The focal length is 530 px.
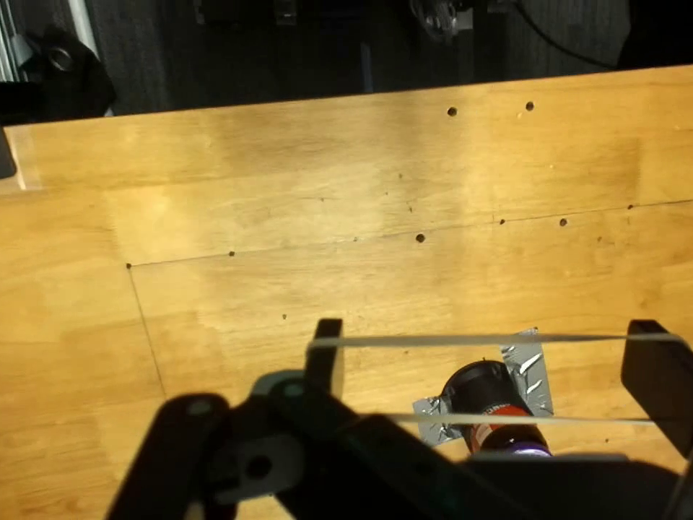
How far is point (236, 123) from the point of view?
1.722ft

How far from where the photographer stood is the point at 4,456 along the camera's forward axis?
0.62 metres

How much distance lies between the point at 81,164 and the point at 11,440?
0.33 meters

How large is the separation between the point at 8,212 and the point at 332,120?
0.33 metres

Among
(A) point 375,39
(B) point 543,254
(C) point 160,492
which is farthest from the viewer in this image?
(A) point 375,39

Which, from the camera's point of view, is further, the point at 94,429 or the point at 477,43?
the point at 477,43

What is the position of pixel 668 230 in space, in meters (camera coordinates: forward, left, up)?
(0.588, -0.372, 0.035)

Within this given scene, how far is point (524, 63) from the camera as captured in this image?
1.44 m

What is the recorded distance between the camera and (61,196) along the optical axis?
53.7 centimetres

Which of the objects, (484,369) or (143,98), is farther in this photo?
(143,98)

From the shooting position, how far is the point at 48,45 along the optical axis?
132.9 centimetres

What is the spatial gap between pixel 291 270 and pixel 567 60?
1.24 meters

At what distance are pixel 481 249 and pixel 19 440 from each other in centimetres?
55.7

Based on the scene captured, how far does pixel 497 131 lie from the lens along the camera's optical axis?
54.2 cm

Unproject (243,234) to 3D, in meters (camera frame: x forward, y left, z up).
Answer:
(0.559, 0.106, 0.027)

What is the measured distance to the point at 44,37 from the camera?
1.32 m

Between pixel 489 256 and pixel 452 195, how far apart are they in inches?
3.31

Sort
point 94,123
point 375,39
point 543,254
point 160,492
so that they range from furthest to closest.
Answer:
point 375,39 → point 543,254 → point 94,123 → point 160,492

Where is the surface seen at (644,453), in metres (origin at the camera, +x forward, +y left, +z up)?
(0.666, -0.391, -0.254)

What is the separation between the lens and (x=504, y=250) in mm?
583

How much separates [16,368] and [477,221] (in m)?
0.52

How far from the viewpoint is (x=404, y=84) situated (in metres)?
1.44

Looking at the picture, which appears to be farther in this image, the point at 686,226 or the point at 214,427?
the point at 686,226
